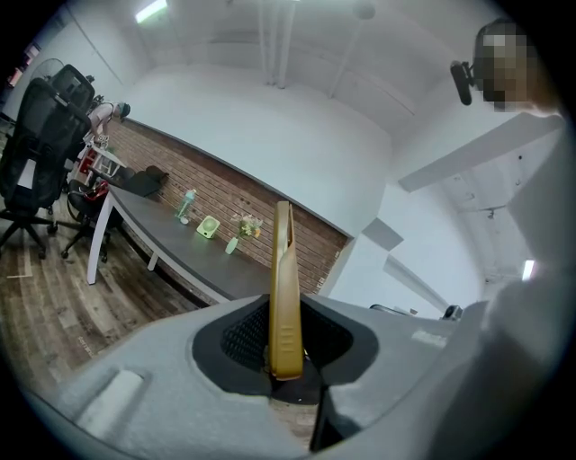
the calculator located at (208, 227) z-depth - 1.013 metres.
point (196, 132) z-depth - 1.209 metres.
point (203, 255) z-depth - 0.646 metres.
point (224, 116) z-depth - 1.259 metres.
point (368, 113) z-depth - 1.415 metres.
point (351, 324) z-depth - 0.061 metres.
